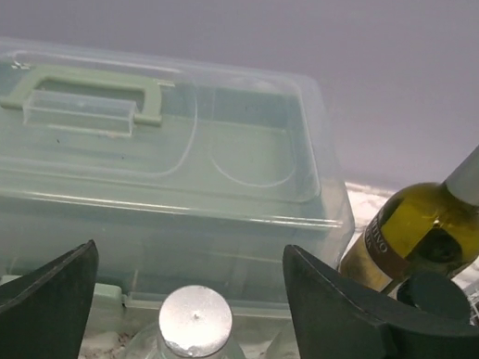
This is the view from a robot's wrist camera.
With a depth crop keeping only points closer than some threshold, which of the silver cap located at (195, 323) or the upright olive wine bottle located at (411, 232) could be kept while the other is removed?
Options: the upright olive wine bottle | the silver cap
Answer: the silver cap
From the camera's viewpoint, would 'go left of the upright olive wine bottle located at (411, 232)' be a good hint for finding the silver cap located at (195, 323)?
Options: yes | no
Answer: yes
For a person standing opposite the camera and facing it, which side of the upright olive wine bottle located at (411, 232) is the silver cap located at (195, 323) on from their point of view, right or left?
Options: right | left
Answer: right
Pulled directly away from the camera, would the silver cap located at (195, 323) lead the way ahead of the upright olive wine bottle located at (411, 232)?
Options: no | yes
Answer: no
